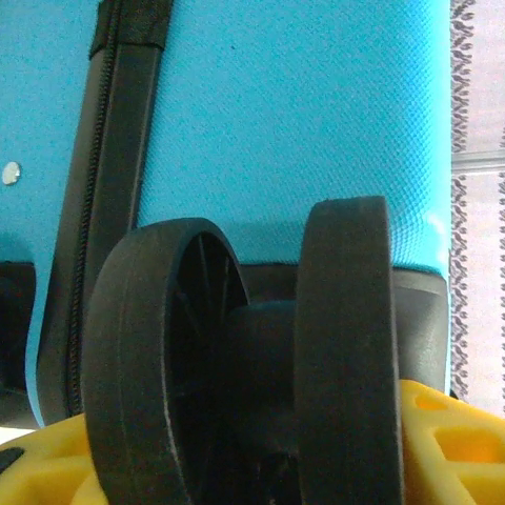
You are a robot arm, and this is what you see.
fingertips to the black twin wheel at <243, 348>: 0.7in
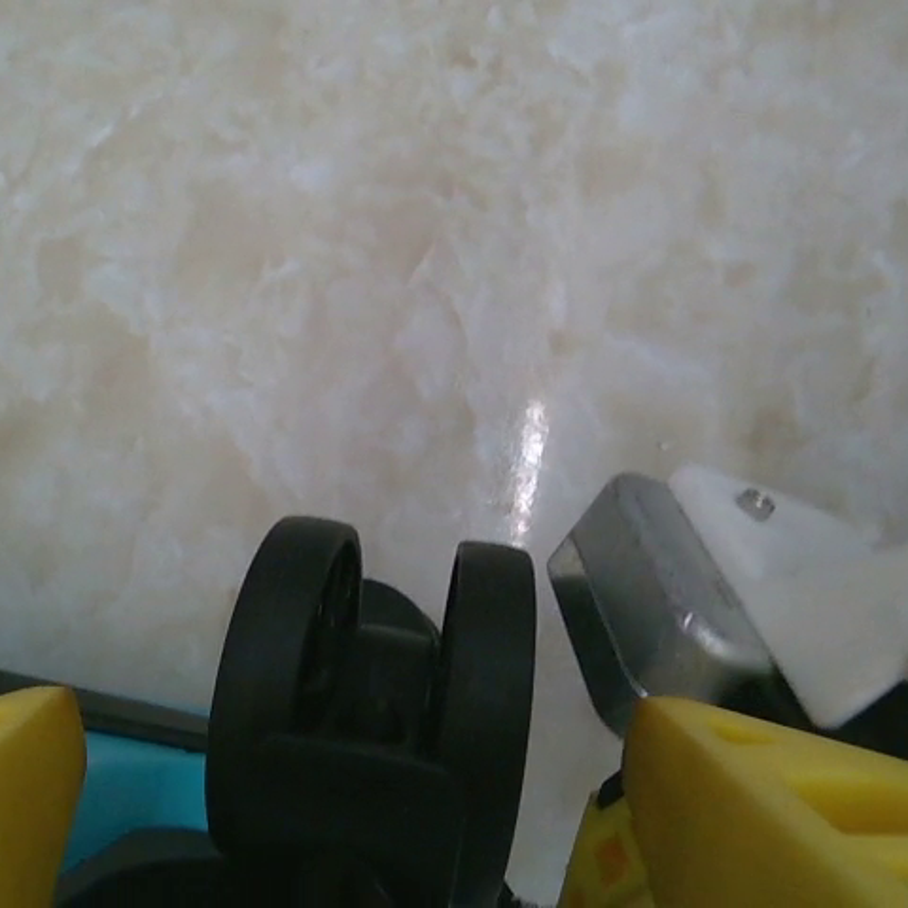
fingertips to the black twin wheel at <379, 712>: 0.5in
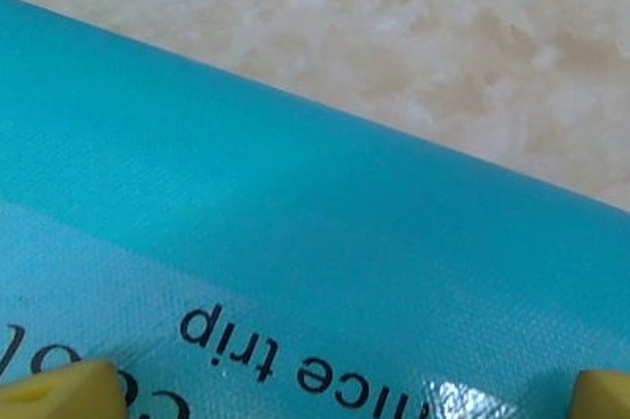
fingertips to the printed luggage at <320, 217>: 1.2in
